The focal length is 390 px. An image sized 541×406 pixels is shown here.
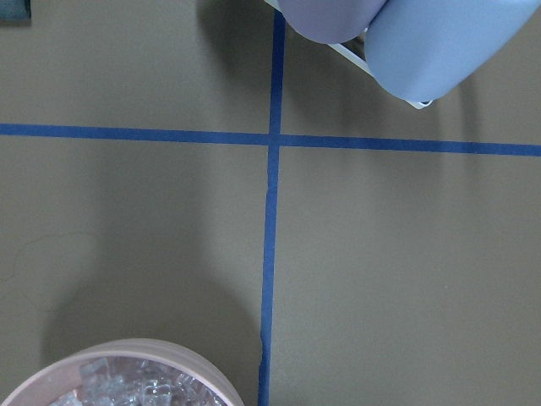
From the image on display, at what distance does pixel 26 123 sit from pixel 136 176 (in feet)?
0.350

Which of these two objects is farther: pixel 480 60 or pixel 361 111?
pixel 361 111

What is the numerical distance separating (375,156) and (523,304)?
7.76 inches

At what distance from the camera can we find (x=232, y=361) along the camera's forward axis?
1.185 feet

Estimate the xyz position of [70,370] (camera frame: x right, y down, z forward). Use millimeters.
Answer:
(-160, 135, 311)

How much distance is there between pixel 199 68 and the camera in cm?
34.4

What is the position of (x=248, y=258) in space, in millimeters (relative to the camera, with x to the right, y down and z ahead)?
(-21, 52, 356)

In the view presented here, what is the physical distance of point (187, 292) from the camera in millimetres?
357

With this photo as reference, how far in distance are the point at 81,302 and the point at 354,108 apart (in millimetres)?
303

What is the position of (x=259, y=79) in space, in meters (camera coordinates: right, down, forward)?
(-0.010, -0.109, 0.346)

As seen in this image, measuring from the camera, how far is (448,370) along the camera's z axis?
0.366 m

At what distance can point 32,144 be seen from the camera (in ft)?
1.136

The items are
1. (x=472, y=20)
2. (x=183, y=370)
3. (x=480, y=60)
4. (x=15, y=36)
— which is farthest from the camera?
(x=15, y=36)

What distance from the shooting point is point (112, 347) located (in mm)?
281

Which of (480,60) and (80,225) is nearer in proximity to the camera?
(480,60)

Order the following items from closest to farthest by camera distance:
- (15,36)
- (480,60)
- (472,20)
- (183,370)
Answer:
(472,20) → (480,60) → (183,370) → (15,36)

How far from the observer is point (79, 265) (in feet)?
1.160

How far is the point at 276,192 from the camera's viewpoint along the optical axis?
13.89 inches

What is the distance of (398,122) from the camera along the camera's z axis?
1.149ft

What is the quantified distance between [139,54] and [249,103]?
4.13 inches

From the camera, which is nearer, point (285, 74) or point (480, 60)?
point (480, 60)

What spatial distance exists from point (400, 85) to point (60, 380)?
1.121 ft

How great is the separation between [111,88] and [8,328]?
0.781 feet
